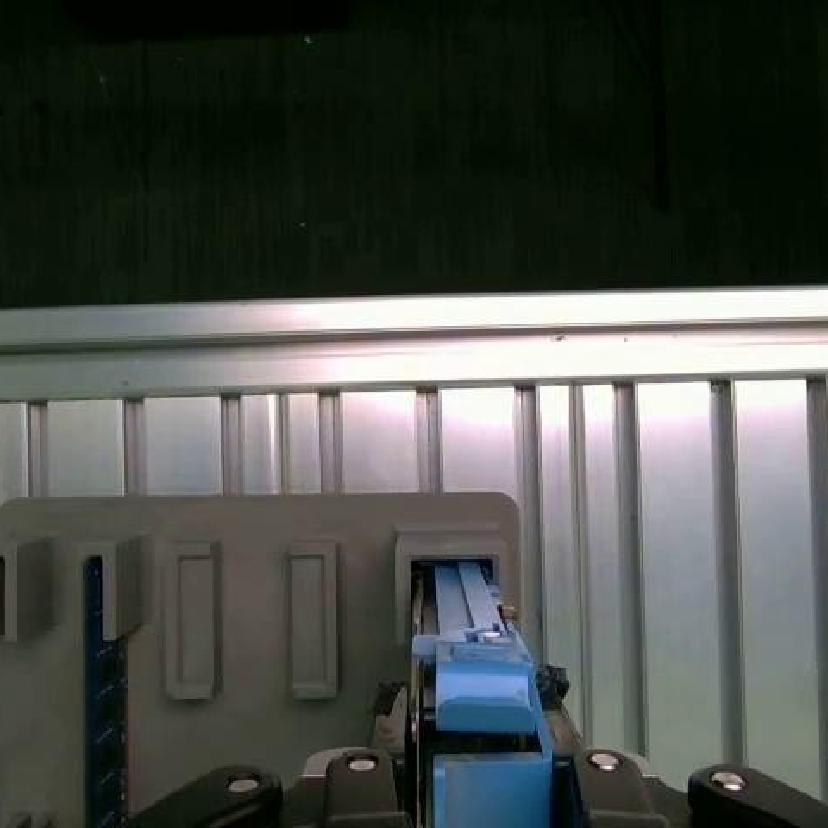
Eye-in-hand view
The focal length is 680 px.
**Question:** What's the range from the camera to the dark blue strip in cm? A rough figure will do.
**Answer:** Somewhere near 25 cm.

